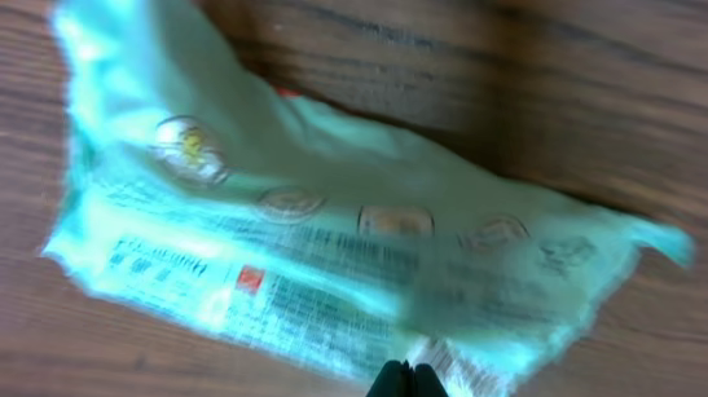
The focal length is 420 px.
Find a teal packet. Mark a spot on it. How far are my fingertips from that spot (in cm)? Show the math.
Where the fingertips would meet: at (409, 384), depth ≈ 9.5 cm
Teal packet: at (272, 219), depth ≈ 10.5 cm
Ahead = object depth - fingertip depth = 10.5 - 9.5 = 1.0 cm
Right of the fingertips ≈ -3.5 cm
Down from the fingertips ≈ -3.8 cm
Total distance = √(ahead² + right² + down²) = √(1.0² + (-3.5)² + (-3.8)²) = 5.3 cm
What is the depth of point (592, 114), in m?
0.090
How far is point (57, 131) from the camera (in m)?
0.110
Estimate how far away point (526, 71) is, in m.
0.088
